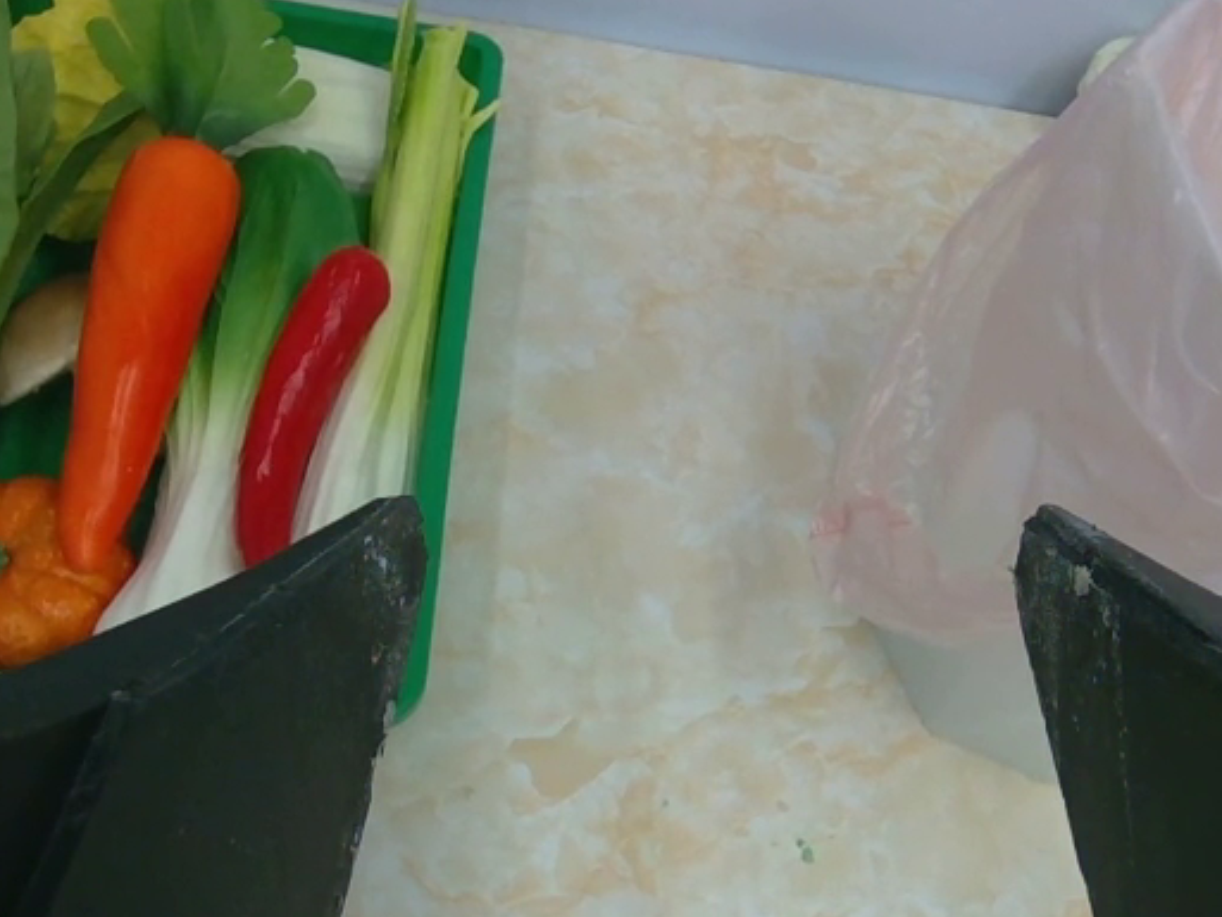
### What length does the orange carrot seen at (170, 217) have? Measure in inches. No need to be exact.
6 inches

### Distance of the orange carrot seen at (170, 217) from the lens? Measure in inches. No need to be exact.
15 inches

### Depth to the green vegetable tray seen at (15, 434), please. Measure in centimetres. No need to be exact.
42 centimetres

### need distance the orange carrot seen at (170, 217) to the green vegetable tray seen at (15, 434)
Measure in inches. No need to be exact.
5 inches

